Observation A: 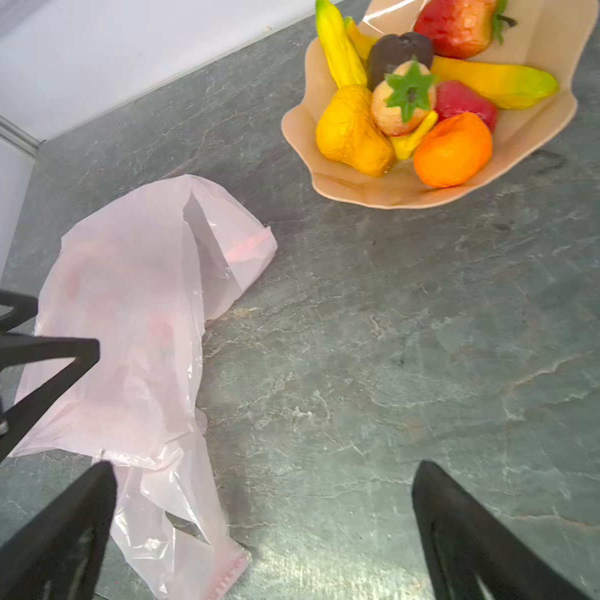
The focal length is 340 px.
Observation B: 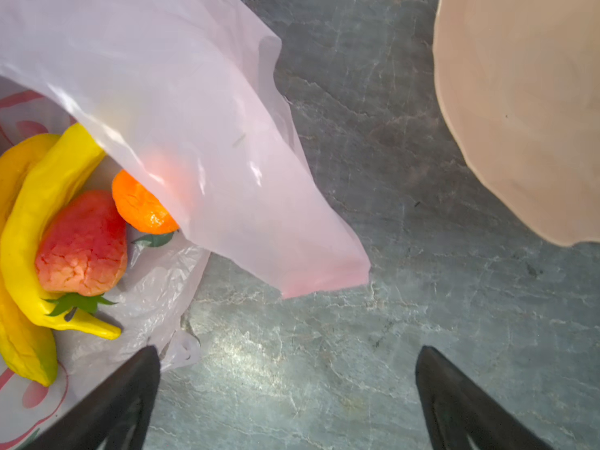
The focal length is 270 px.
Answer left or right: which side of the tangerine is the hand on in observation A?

Left.

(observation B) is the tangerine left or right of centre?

Left.

